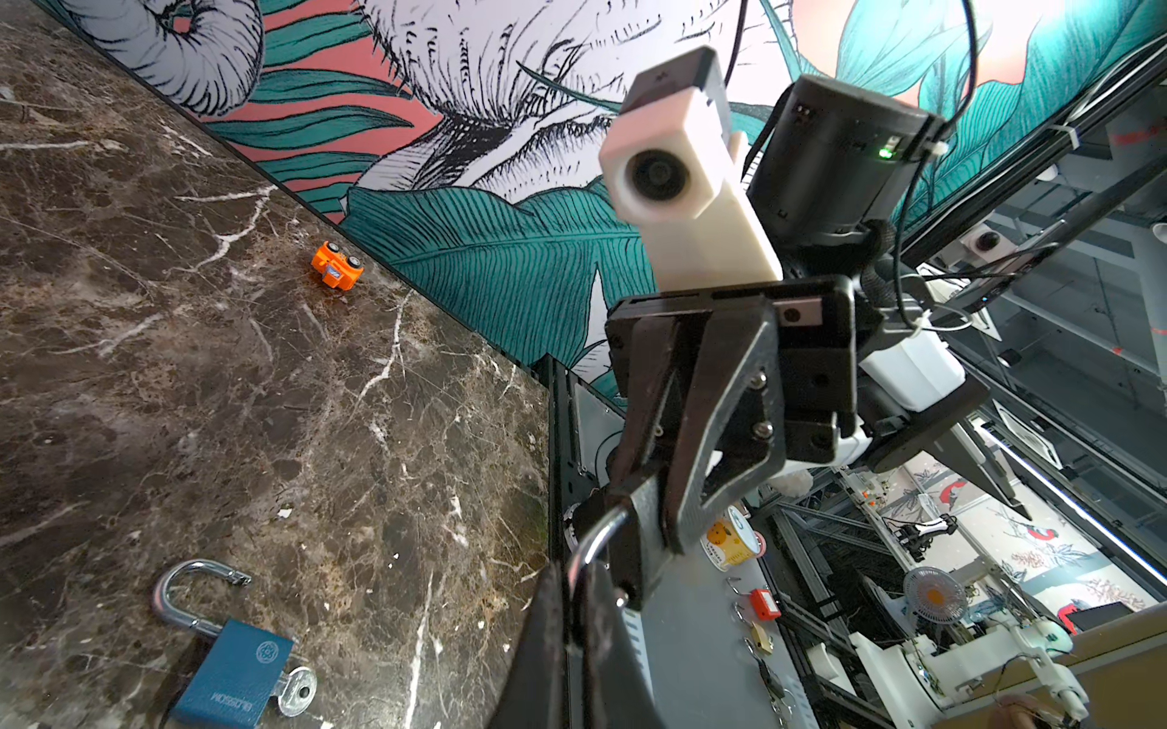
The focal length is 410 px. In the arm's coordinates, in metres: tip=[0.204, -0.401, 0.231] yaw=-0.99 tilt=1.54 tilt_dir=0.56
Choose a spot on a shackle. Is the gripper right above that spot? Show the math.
Shackle: pixel (593, 542)
Spot straight below the gripper: below the picture
Offset right in the picture ~ 0.004 m
Offset up in the picture ~ 0.010 m
Picture right, in the arm's axes = (cos(yaw), sin(yaw)) = (cos(-0.99), sin(-0.99)) = (0.549, -0.836)
Picture up, in the arm's axes = (-sin(yaw), cos(yaw)) = (0.836, 0.549)
Move = offset right * picture right + offset up * picture up = 0.004 * (0.549, -0.836) + 0.010 * (0.836, 0.549) = (0.011, 0.002) m
New position = tip + move = (0.204, -0.401) + (0.011, 0.002) = (0.215, -0.399) m
Length of the move = sqrt(0.011**2 + 0.002**2) = 0.011 m
Lined up (within 0.02 m)? 0.011 < 0.02, so yes
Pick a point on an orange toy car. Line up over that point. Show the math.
Orange toy car: pixel (336, 271)
Spot straight below the gripper: below the picture
Offset right in the picture ~ -0.147 m
Offset up in the picture ~ 0.341 m
Picture right, in the arm's axes = (cos(yaw), sin(yaw)) = (cos(-0.99), sin(-0.99)) = (0.549, -0.836)
Picture up, in the arm's axes = (-sin(yaw), cos(yaw)) = (0.836, 0.549)
Move = offset right * picture right + offset up * picture up = -0.147 * (0.549, -0.836) + 0.341 * (0.836, 0.549) = (0.204, 0.310) m
New position = tip + move = (0.204, -0.401) + (0.204, 0.310) = (0.408, -0.091) m
Length of the move = sqrt(0.204**2 + 0.310**2) = 0.371 m
Lined up to begin with (within 0.02 m)? 0.371 >= 0.02, so no
